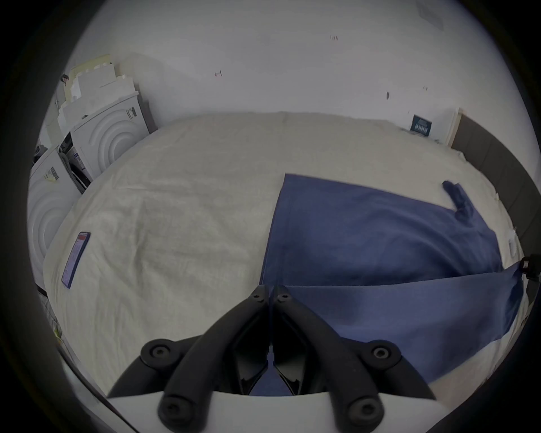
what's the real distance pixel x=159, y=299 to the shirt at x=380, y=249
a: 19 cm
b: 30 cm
b
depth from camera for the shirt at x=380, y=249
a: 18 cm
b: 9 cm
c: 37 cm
a
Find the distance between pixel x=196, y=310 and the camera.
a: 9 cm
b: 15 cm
b
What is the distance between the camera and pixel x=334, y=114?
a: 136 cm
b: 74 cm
b
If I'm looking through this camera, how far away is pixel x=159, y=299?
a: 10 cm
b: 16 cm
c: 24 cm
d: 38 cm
b
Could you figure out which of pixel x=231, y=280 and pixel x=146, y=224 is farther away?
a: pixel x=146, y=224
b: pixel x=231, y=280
a
